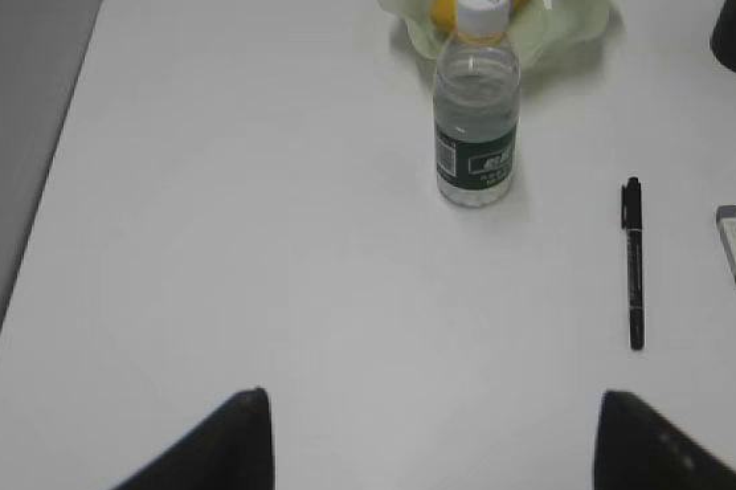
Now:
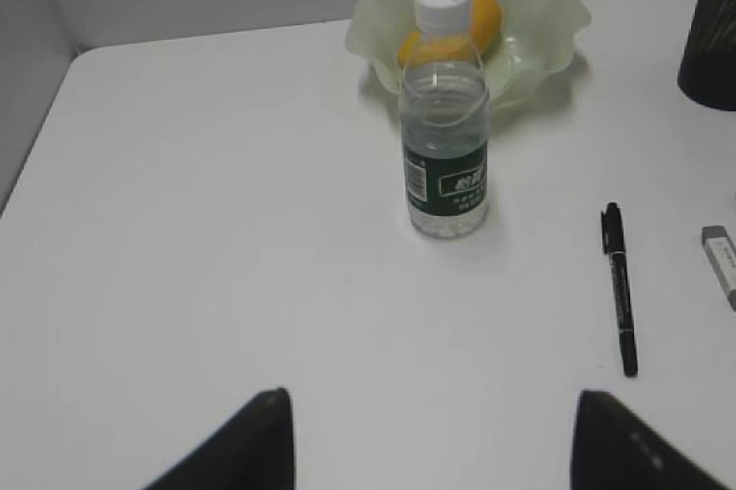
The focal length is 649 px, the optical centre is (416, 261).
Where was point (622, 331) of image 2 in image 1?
[633, 308]
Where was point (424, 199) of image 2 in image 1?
[453, 174]
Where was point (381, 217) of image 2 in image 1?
[411, 183]
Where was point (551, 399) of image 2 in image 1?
[563, 370]
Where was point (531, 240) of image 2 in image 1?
[553, 212]
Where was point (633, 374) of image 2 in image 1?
[639, 348]
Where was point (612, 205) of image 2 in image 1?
[633, 180]
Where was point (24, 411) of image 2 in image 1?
[92, 362]
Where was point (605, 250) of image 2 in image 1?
[623, 226]
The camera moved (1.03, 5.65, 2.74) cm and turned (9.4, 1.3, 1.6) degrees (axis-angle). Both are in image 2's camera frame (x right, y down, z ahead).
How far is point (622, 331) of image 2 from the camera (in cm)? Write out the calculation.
Match in image 1: (633, 308)
Lens distortion: small
Without the rotation = (633, 308) rotated by (-9.4, -1.3, -1.6) degrees = (625, 410)
Parallax in y = 410 - 331 = 79 px
Pixels from centre = 410 - 261 = 149 px
Depth = (focal length · move down - pixels from centre · move ahead) / parallax = (649 · 5.65 - 149 · 2.74) / 79 = (3666.85 - 408.26) / 79 = 3258.59 / 79 = 41.2 cm
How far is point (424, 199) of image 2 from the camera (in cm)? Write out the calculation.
Match in image 1: (453, 174)
Lens distortion: small
Without the rotation = (453, 174) rotated by (-9.4, -1.3, -1.6) degrees = (437, 280)
Parallax in y = 280 - 199 = 81 px
Pixels from centre = 280 - 261 = 19 px
Depth = (focal length · move down - pixels from centre · move ahead) / parallax = (649 · 5.65 - 19 · 2.74) / 81 = (3666.85 - 52.06) / 81 = 3614.79 / 81 = 44.6 cm
